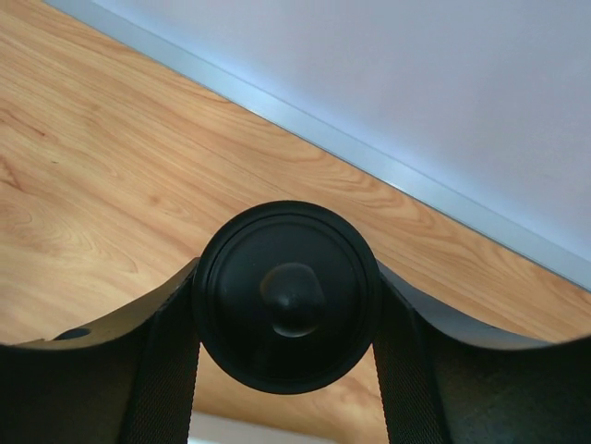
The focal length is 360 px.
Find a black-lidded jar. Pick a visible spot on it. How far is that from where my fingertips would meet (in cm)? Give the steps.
Where the fingertips would meet: pixel (288, 269), depth ≈ 14.9 cm
Black-lidded jar: pixel (289, 295), depth ≈ 10.2 cm
Ahead = object depth − fingertip depth = 10.2 − 14.9 = -4.7 cm
Right of the fingertips ≈ 0.1 cm
Down from the fingertips ≈ 0.1 cm
Distance = √(ahead² + right² + down²) = √((-4.7)² + 0.1² + 0.1²) = 4.7 cm
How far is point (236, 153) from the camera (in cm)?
27.9
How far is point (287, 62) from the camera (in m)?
0.252
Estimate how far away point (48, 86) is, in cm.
28.0
